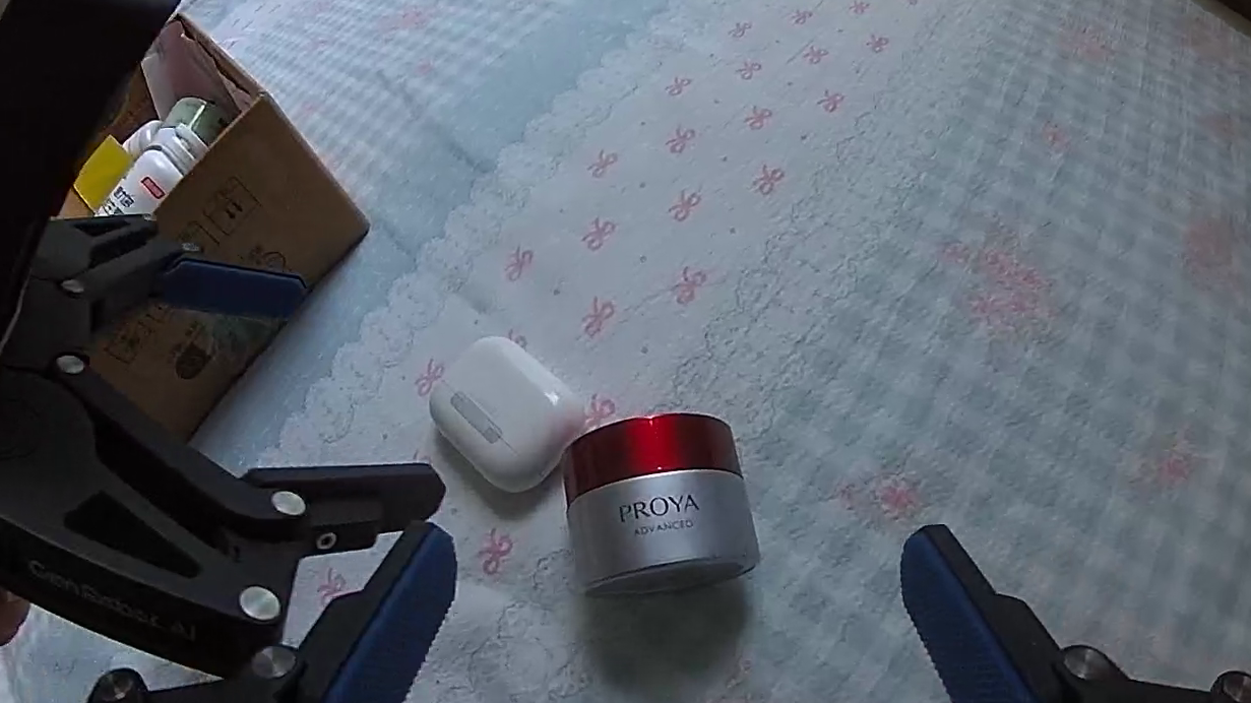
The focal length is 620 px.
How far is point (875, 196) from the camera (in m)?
0.245
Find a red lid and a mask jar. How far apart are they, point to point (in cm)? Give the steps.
Red lid: at (630, 448), depth ≈ 16.4 cm
Mask jar: at (659, 512), depth ≈ 15.6 cm
Gap in the image plane ≈ 1.7 cm
Depth gap = 16.4 - 15.6 = 0.8 cm
Distance = √(gap in the image plane² + depth gap²) = √(1.7² + 0.8²) = 1.9 cm
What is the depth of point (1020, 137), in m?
0.248
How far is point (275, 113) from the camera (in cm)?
21.4
